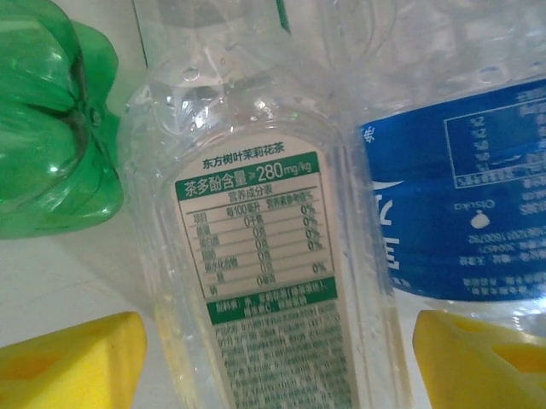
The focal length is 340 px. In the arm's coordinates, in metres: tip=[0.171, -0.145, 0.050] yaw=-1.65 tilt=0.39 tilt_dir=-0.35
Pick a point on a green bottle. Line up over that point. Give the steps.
Green bottle: pixel (51, 128)
Going straight down, the gripper lands at: (279, 328)
Error right in the picture: about -0.050 m
Error up in the picture: about 0.053 m
Picture right, in the arm's axes = (cos(yaw), sin(yaw)) = (cos(-1.65), sin(-1.65)) = (-0.079, -0.997)
Picture up, in the arm's axes = (-sin(yaw), cos(yaw)) = (0.997, -0.079)
Move = error right * picture right + error up * picture up = -0.050 * (-0.079, -0.997) + 0.053 * (0.997, -0.079) = (0.057, 0.046) m
Target = tip + move = (0.171, -0.145) + (0.057, 0.046) = (0.228, -0.099) m
Length of the move = sqrt(0.057^2 + 0.046^2) = 0.073 m
Already lined up (within 0.02 m)? 0.073 >= 0.02, so no
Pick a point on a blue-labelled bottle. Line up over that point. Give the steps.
Blue-labelled bottle: pixel (461, 213)
Going straight down, the gripper lands at: (279, 328)
Error right in the picture: about 0.038 m
Error up in the picture: about 0.033 m
Picture right, in the arm's axes = (cos(yaw), sin(yaw)) = (cos(-1.65), sin(-1.65)) = (-0.079, -0.997)
Picture up, in the arm's axes = (-sin(yaw), cos(yaw)) = (0.997, -0.079)
Move = error right * picture right + error up * picture up = 0.038 * (-0.079, -0.997) + 0.033 * (0.997, -0.079) = (0.030, -0.040) m
Target = tip + move = (0.171, -0.145) + (0.030, -0.040) = (0.201, -0.185) m
Length of the move = sqrt(0.030^2 + (-0.040)^2) = 0.050 m
Already lined up (within 0.02 m)? 0.050 >= 0.02, so no
